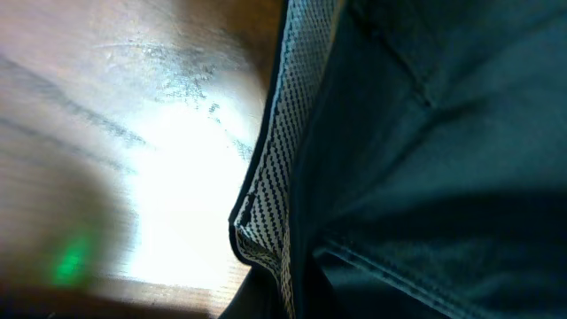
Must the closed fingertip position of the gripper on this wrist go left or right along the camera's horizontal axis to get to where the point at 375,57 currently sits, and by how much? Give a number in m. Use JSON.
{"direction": "right", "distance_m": 0.040}

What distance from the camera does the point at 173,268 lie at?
0.557 ft

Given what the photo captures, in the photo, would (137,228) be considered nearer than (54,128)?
No

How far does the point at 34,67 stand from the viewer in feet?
0.326

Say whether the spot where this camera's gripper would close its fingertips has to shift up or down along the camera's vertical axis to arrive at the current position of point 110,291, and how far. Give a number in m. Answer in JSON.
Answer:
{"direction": "down", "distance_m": 0.045}

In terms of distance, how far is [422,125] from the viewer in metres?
0.144

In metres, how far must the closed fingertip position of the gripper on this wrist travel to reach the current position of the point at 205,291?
0.118

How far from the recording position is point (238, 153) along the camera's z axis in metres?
0.134

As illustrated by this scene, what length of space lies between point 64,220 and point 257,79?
11.5 cm

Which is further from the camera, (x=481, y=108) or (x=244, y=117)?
(x=481, y=108)

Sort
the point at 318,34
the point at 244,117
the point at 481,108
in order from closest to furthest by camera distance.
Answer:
the point at 318,34 < the point at 244,117 < the point at 481,108

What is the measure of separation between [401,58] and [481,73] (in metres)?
0.044

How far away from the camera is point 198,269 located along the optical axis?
0.174m

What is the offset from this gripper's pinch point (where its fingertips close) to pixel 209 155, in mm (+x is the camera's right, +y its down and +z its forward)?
(-34, -36, 37)

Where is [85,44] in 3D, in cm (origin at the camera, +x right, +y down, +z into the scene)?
(-6.9, -4.0, 9.8)

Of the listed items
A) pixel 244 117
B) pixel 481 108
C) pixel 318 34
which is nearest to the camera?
pixel 318 34

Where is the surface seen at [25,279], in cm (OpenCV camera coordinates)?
(-13.9, 6.4, 15.2)

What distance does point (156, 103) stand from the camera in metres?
0.114

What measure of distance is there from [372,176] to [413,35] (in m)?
0.068

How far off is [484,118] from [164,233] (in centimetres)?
17.9

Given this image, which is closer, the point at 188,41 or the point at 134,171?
the point at 188,41

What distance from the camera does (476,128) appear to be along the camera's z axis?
151 millimetres

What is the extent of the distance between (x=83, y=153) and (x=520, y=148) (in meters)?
0.222

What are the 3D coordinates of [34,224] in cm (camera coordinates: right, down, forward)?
(-11.8, 3.1, 13.5)

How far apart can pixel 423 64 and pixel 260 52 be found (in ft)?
0.244

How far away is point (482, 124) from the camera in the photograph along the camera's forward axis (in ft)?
0.493

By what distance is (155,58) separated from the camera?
10.5 centimetres
